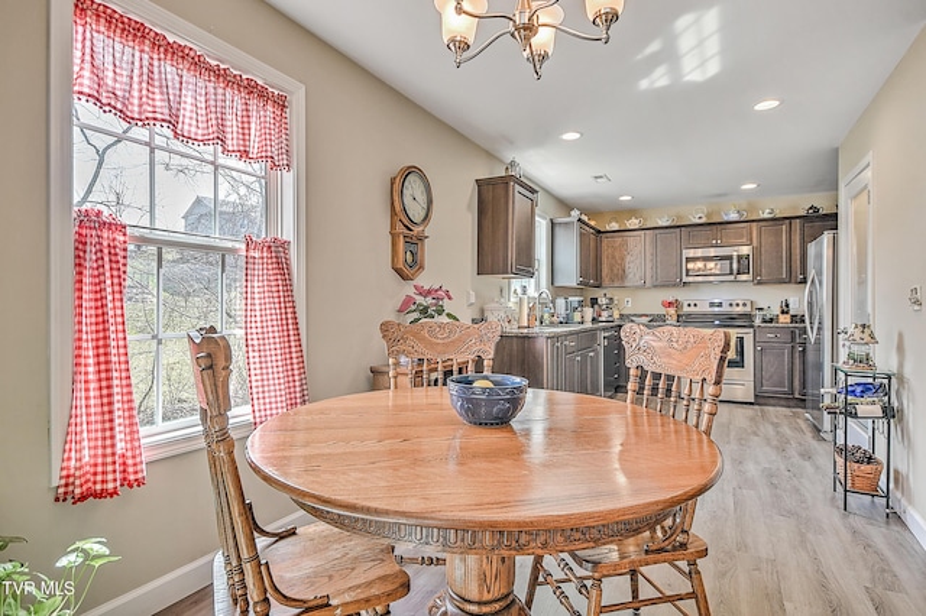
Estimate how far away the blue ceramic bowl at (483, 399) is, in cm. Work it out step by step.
Endpoints: (447, 388), (528, 388)
True size ≈ 21.5 cm
Apparent size = 528 − 447 = 81 px
Focal length ≈ 500 px
Depth = focal length × true size ÷ apparent size = 500 × 21.5 ÷ 81 = 132.7 cm
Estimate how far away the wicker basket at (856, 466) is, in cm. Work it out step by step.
Endpoints: (858, 445), (858, 492)
True size ≈ 27.6 cm
Apparent size = 492 − 445 = 47 px
Depth = focal length × true size ÷ apparent size = 500 × 27.6 ÷ 47 = 293.6 cm
